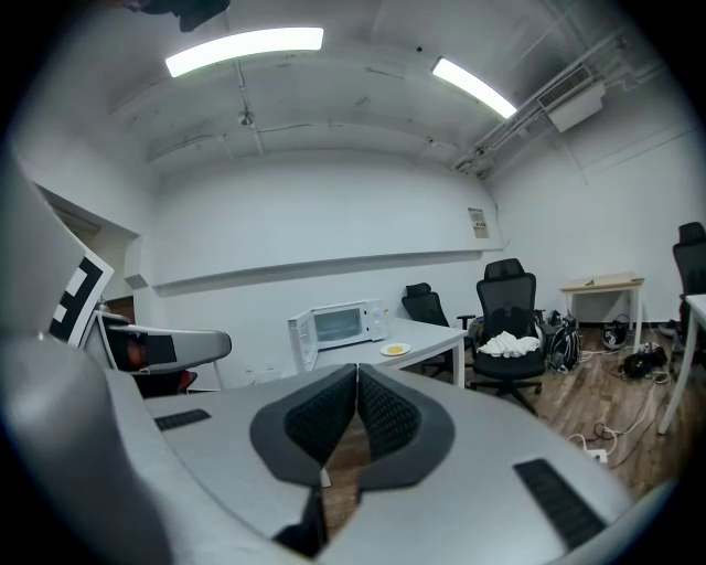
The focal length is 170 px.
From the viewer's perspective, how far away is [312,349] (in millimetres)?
864

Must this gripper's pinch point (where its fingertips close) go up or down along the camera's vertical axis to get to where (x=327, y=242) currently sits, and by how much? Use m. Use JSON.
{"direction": "up", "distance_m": 0.514}

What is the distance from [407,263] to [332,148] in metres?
2.04

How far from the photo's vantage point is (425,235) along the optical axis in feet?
7.38

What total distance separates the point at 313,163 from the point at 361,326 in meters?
2.21

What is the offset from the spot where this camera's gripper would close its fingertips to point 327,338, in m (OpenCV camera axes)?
(-0.188, 0.339, 0.993)

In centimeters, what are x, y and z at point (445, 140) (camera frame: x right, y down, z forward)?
(145.0, -227.6, 201.6)

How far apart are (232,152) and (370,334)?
2839 mm

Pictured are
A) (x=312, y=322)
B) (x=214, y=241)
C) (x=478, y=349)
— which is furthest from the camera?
(x=214, y=241)

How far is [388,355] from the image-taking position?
2.553 ft

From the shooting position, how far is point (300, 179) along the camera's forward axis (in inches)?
75.44

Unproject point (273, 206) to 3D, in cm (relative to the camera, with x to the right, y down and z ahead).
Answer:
(-100.1, -90.5, 180.3)

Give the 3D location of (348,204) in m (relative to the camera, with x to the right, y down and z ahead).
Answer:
(-0.095, -0.984, 2.022)

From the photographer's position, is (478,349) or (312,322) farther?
(478,349)

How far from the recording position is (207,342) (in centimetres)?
10.6

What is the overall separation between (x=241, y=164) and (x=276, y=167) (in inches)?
20.82

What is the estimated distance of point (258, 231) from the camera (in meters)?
1.74

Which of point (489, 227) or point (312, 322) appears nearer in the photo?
point (312, 322)

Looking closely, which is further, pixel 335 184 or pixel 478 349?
pixel 335 184

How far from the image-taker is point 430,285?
233.0 cm

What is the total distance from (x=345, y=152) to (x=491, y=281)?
8.287 ft

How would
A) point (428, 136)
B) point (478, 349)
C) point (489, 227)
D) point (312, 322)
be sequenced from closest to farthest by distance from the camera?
point (312, 322) → point (478, 349) → point (428, 136) → point (489, 227)

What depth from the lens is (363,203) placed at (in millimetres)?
2073

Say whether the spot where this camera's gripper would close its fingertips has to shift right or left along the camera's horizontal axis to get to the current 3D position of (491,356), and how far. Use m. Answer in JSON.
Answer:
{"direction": "right", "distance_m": 1.063}

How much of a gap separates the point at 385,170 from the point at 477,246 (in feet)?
6.62

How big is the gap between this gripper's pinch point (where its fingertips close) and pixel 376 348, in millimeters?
885

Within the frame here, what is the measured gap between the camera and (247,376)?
5.449 feet
